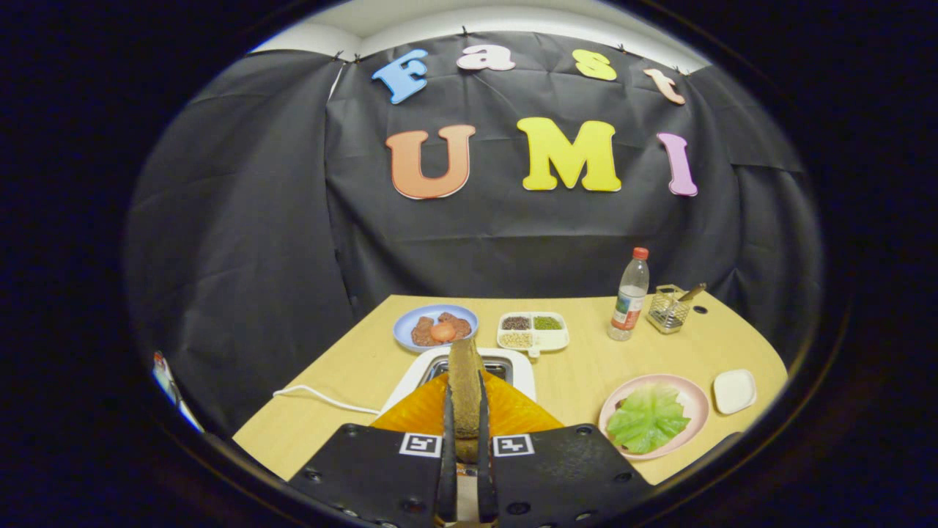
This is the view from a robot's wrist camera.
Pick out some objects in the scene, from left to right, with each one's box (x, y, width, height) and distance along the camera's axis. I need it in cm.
blue plate: [393, 304, 86, 49]; 55.3 cm
white divided tray: [497, 312, 72, 46]; 49.7 cm
yellow letter m: [517, 117, 104, 74]; 65.1 cm
plastic bottle: [608, 247, 42, 94]; 41.7 cm
metal wire basket: [646, 285, 46, 49]; 43.5 cm

